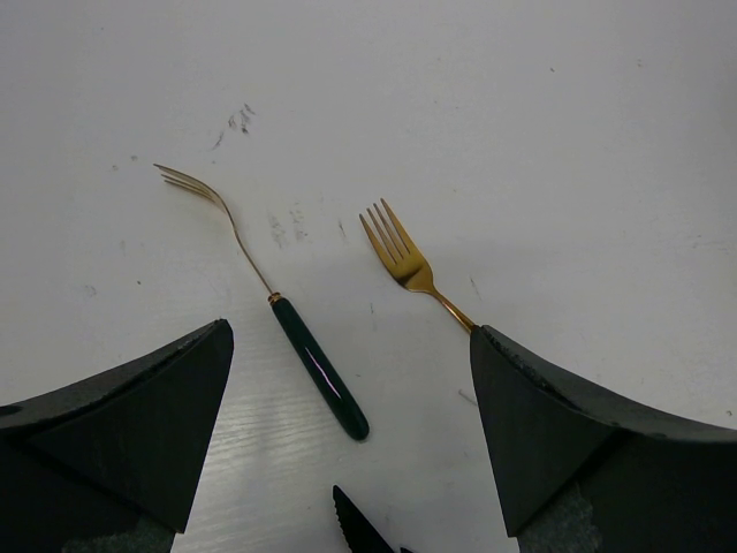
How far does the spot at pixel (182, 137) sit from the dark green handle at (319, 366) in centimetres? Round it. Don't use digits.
seventeen centimetres
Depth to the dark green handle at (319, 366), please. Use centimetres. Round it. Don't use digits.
twenty-three centimetres
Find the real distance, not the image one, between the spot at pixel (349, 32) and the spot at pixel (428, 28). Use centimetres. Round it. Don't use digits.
six centimetres
